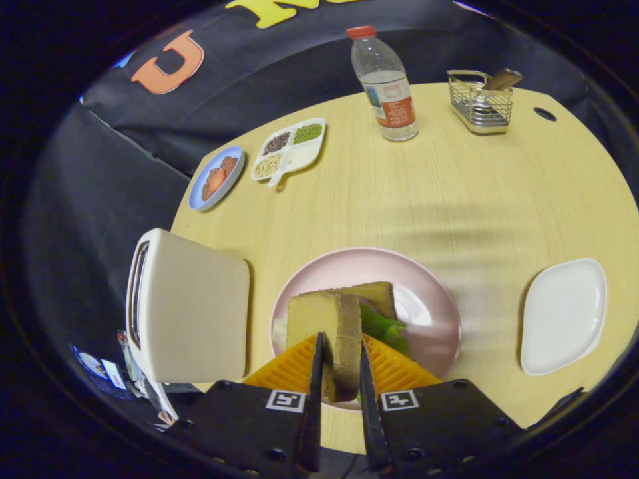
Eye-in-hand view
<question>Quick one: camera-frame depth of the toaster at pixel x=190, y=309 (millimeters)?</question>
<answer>I'd say 196 millimeters.</answer>
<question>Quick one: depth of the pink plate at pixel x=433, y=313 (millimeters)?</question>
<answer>I'd say 175 millimeters.</answer>
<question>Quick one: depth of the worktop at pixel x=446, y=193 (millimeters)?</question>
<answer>I'd say 224 millimeters.</answer>
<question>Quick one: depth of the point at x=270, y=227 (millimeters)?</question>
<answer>I'd say 338 millimeters.</answer>
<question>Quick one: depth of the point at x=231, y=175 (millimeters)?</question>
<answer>I'd say 427 millimeters.</answer>
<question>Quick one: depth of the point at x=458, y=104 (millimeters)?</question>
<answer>I'd say 216 millimeters.</answer>
